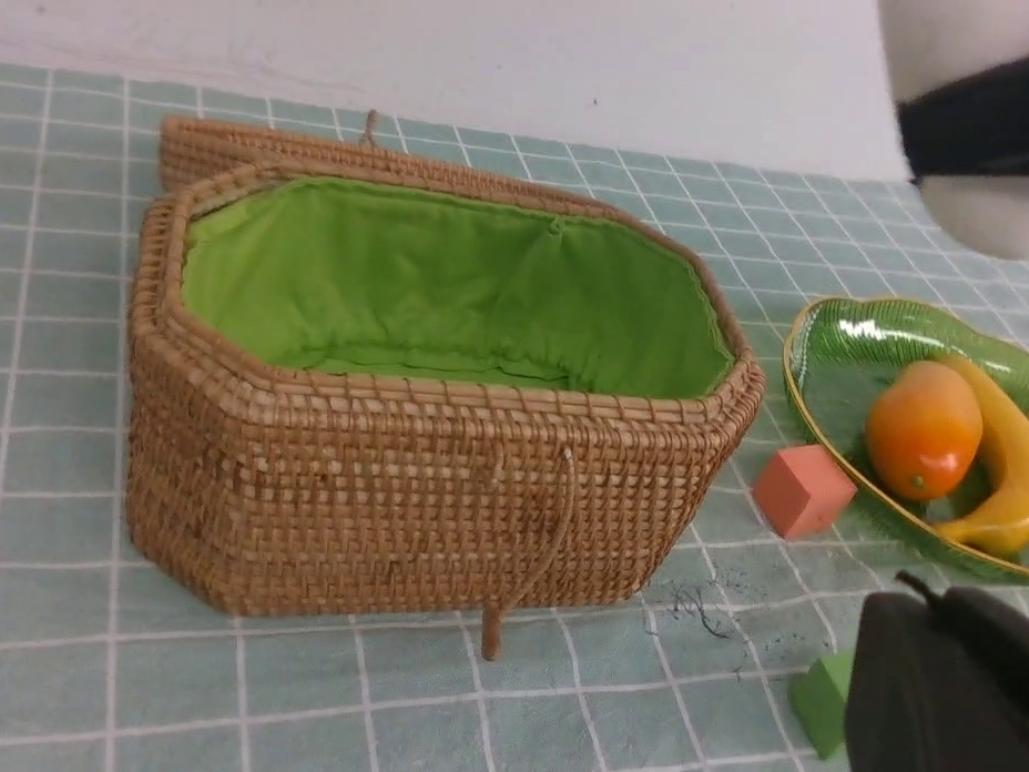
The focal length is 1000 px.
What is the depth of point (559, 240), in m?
0.518
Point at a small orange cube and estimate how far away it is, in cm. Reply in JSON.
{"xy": [803, 491], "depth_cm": 55.1}
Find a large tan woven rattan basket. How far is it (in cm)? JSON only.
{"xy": [339, 491], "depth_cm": 38.0}
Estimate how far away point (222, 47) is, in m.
0.723
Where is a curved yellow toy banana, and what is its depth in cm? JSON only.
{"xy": [1005, 522], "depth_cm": 57.3}
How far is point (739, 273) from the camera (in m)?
0.786
